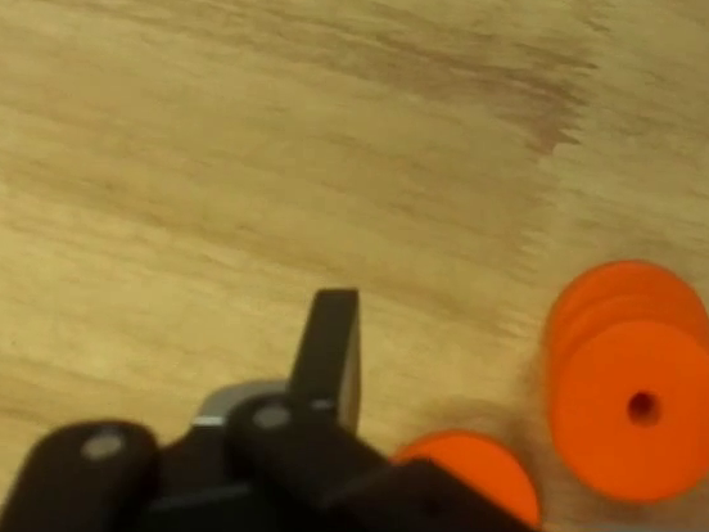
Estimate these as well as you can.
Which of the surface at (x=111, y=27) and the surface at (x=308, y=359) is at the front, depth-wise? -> The surface at (x=308, y=359).
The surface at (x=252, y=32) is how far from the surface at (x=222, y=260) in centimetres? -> Approx. 5.4 centimetres.
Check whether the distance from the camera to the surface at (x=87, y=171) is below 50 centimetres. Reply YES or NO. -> YES.
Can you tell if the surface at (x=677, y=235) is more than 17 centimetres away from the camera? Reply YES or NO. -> YES.
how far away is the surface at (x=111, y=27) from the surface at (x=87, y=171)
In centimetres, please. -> Approx. 3.4 centimetres.
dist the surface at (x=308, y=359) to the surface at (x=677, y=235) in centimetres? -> Approx. 12.3 centimetres.
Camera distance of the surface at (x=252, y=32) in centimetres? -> Approx. 22.3 centimetres.
